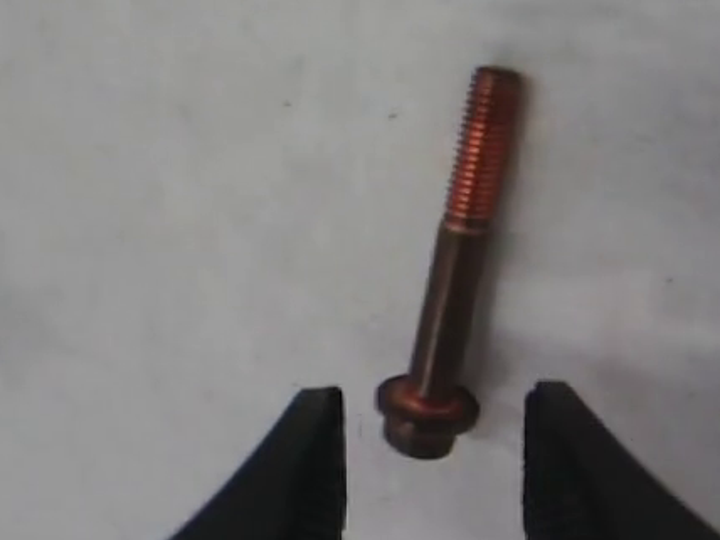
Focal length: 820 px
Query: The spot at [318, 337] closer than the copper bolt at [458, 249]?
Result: No
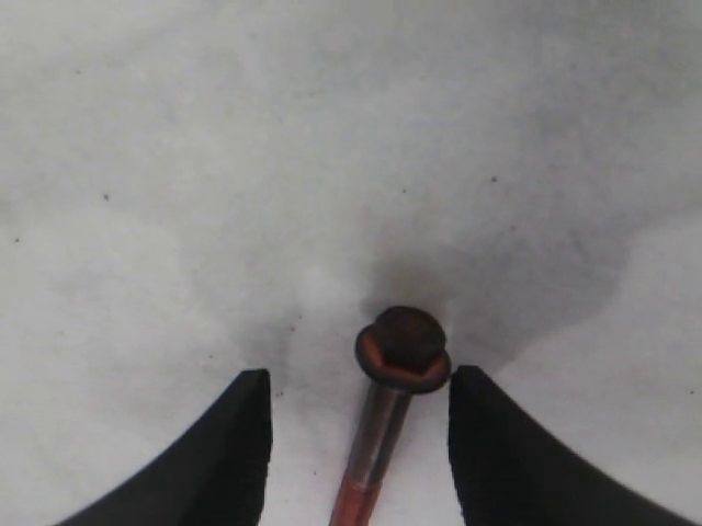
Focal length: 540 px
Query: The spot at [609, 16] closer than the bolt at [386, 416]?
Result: Yes
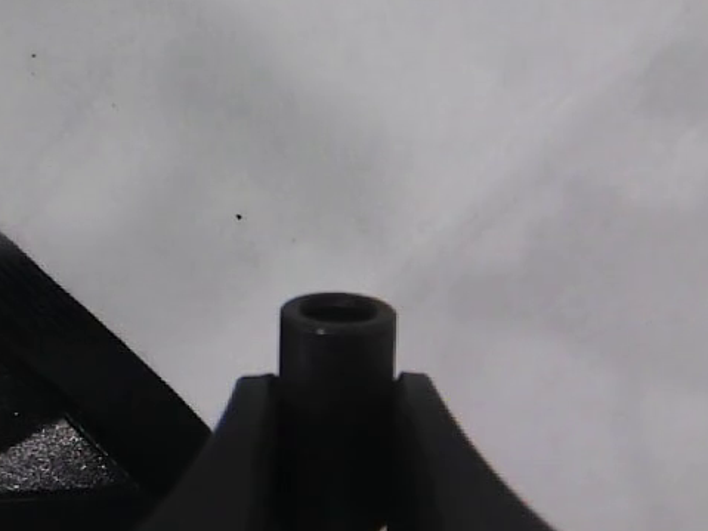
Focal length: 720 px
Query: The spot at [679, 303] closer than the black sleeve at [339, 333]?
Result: No
